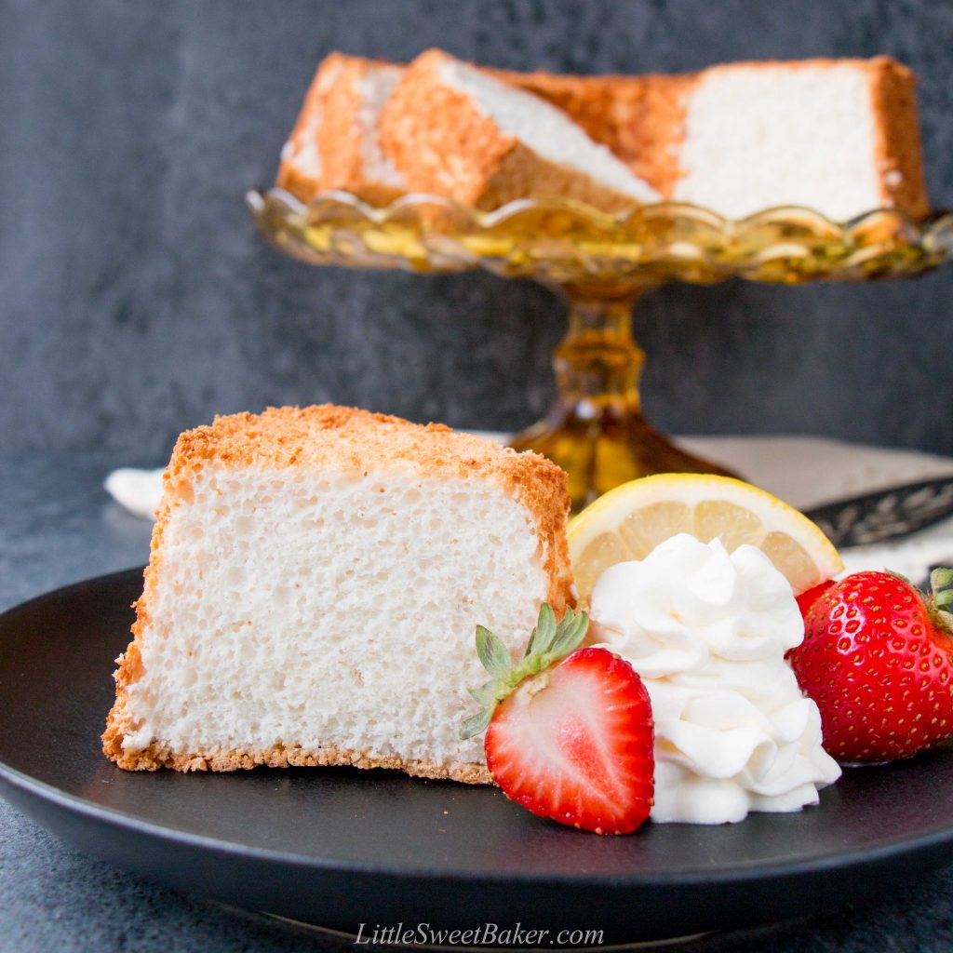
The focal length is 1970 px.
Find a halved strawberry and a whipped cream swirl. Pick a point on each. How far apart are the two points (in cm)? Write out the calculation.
Halved strawberry: pixel (567, 729), depth ≈ 35.2 cm
Whipped cream swirl: pixel (717, 679), depth ≈ 37.4 cm
Offset across the image ≈ 3.0 cm
Depth offset = 37.4 − 35.2 = 2.2 cm
Total distance = √(offset across the image² + depth offset²) = √(3.0² + 2.2²) = 3.7 cm
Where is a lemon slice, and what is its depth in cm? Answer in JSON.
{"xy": [701, 519], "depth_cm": 41.6}
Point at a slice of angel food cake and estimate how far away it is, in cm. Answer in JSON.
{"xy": [331, 592], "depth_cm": 38.9}
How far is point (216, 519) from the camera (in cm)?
38.9
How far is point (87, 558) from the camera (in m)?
0.603
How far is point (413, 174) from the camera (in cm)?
57.9
